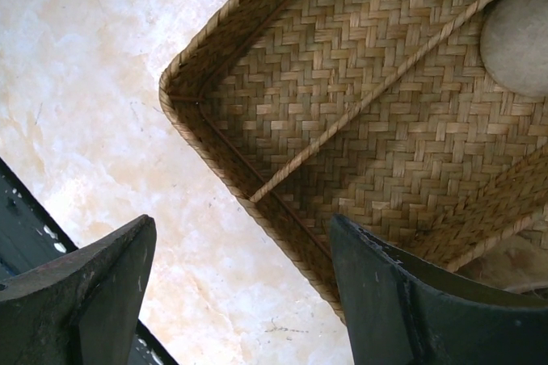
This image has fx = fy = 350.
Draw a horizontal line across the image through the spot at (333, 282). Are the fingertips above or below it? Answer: above
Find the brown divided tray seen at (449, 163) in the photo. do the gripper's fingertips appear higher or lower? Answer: lower
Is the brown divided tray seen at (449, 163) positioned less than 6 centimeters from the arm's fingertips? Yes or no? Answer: no
